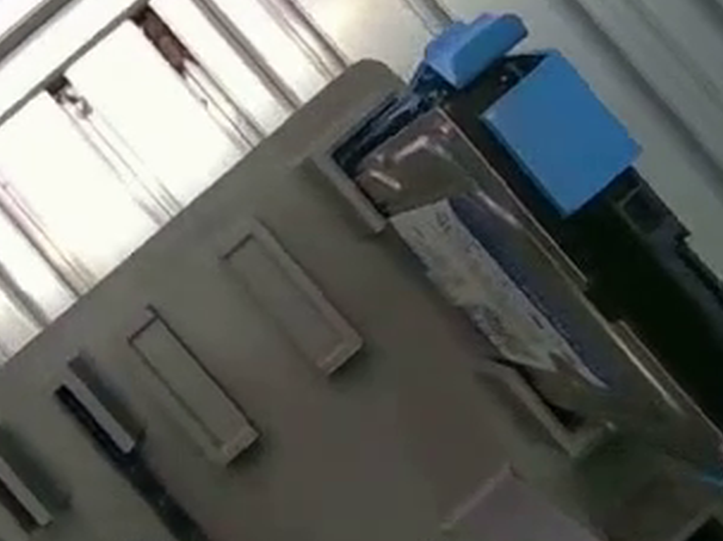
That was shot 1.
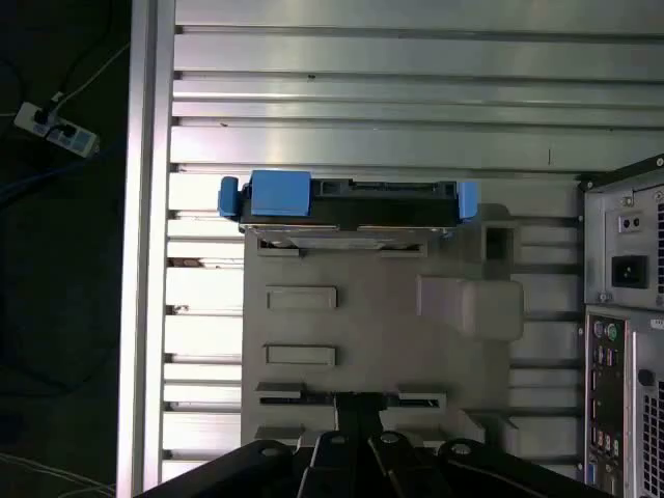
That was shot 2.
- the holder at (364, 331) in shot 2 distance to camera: 33.3 cm
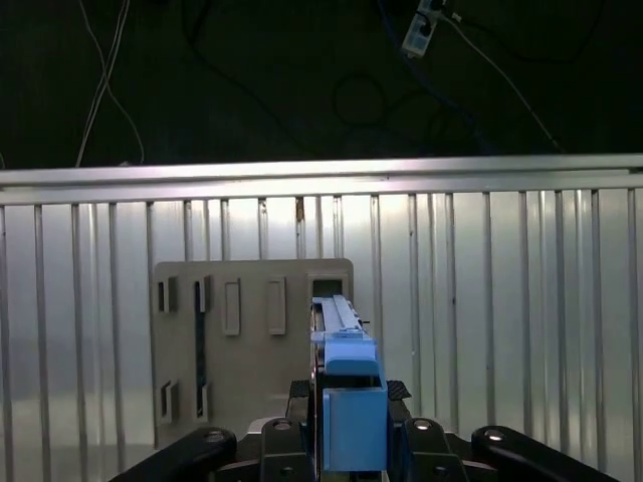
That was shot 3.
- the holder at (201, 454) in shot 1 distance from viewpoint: 32.8 cm
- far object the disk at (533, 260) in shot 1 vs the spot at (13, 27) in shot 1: The spot at (13, 27) in shot 1
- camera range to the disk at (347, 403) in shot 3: 12.6 cm
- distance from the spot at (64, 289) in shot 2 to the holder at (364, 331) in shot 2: 114.7 cm
